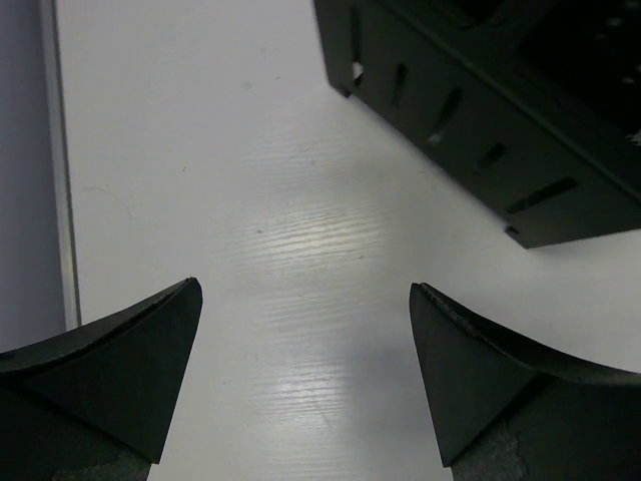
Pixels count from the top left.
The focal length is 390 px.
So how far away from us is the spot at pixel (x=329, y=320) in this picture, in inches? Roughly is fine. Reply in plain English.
The estimated depth of the spot at pixel (x=329, y=320) from the camera is 11 in.
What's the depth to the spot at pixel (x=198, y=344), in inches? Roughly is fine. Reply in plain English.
From where the picture was taken, the spot at pixel (x=198, y=344) is about 12 in away.
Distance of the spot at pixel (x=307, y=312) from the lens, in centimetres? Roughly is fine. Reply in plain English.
Looking through the camera, the spot at pixel (x=307, y=312) is about 29 cm away.
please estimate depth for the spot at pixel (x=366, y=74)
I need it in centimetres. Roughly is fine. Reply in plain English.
Seen from the camera, the spot at pixel (x=366, y=74) lies at a depth of 23 cm.
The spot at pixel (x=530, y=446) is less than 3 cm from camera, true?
No
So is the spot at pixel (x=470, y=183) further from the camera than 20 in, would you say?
No
